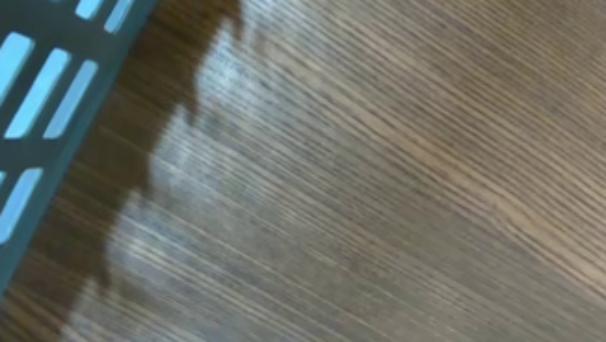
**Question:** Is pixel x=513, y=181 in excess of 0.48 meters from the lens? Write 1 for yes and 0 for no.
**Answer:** 0

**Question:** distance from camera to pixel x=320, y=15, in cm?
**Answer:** 24.3 centimeters.

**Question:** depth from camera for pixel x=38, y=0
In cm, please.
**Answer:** Close to 17.9 centimeters.

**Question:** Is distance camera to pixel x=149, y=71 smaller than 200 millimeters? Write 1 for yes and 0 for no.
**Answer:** 0

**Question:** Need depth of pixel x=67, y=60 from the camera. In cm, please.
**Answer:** Its depth is about 21.1 centimeters.

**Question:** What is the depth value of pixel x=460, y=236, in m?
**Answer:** Looks like 0.233 meters.

